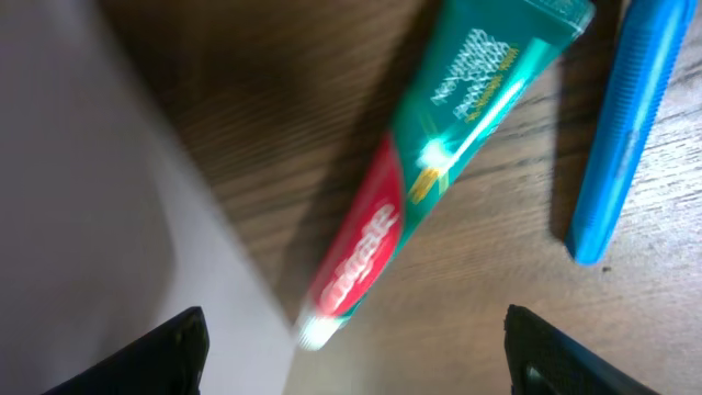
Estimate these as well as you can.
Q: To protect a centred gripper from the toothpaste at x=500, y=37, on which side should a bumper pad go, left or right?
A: Right.
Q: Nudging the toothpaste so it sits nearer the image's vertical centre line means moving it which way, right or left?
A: Left.
